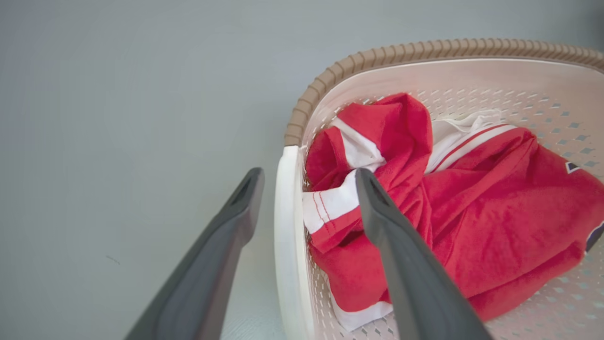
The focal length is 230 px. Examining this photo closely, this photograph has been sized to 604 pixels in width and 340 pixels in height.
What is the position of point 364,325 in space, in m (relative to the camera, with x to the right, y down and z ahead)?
(0.054, 0.138, 0.190)

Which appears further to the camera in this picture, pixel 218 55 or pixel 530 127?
pixel 218 55

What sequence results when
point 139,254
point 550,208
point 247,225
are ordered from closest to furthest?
point 247,225 → point 550,208 → point 139,254

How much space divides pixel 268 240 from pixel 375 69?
7.83 inches

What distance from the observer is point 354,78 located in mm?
142

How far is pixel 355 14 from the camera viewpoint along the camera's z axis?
29.6cm

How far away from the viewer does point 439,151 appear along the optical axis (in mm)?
206

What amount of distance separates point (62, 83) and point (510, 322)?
521 mm

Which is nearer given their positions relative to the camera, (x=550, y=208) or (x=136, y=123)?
(x=550, y=208)

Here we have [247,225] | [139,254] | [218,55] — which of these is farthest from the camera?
[218,55]

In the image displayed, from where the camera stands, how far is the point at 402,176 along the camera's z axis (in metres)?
0.16

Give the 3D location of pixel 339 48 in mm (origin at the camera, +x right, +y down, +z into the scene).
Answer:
(49, -143, 288)

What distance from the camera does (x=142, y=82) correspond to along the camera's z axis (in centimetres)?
26.7

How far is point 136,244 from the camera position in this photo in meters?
0.24

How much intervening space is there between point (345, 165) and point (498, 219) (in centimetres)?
14.6

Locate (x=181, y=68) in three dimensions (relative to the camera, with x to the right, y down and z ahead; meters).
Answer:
(-0.142, -0.112, 0.272)

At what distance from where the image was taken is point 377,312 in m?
0.19

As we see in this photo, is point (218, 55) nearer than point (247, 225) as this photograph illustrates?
No

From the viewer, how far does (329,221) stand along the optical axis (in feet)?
0.46

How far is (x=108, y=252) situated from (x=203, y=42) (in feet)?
0.86

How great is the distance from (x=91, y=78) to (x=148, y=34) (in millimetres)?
85

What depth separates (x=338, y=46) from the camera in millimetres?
288

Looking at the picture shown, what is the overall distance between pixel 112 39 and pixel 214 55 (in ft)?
0.43
